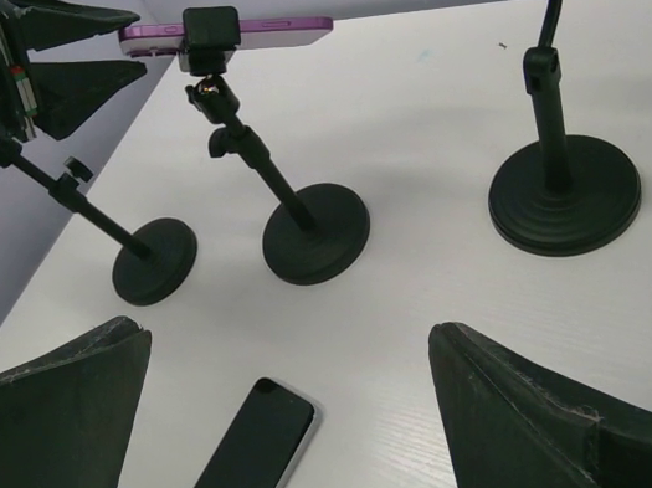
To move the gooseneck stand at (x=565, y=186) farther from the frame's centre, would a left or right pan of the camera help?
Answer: left
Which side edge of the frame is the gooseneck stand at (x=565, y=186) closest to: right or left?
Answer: right
